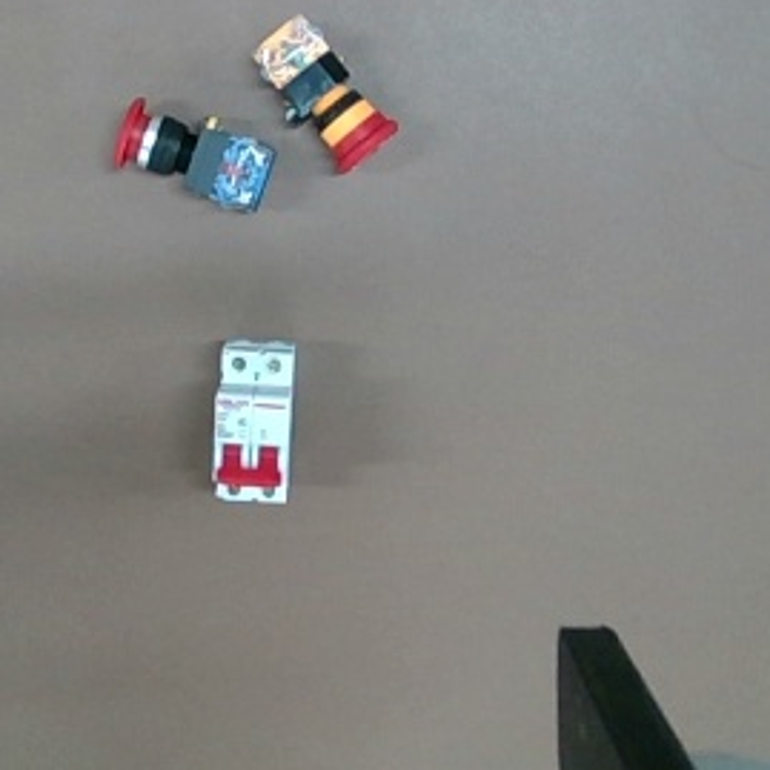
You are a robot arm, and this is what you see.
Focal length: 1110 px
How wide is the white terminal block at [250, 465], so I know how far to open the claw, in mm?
35
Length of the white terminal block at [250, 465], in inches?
3.0
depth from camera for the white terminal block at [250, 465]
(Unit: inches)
20.8
